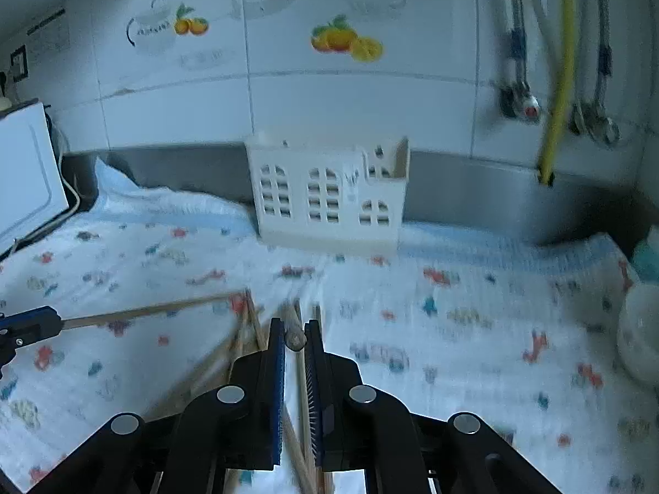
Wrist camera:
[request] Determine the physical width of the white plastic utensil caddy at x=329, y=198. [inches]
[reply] 7.4 in.
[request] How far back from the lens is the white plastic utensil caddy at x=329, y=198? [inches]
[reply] 15.6 in.
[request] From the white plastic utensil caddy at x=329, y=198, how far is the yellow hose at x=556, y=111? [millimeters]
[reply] 351 mm.
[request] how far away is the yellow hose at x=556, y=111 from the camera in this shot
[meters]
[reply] 0.335 m.
